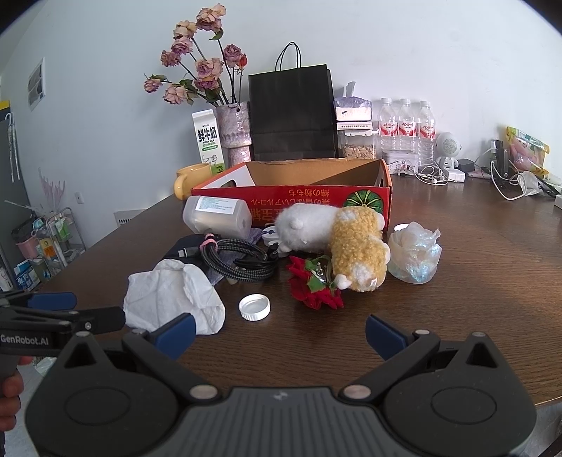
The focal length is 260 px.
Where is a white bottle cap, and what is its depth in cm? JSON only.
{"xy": [255, 307], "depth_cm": 24.5}
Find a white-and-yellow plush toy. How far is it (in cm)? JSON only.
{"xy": [337, 236], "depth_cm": 25.4}
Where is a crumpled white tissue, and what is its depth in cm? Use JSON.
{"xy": [172, 299], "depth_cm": 23.7}
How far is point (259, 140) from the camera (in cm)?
75.3
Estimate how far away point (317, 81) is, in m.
0.609
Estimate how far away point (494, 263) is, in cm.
26.1
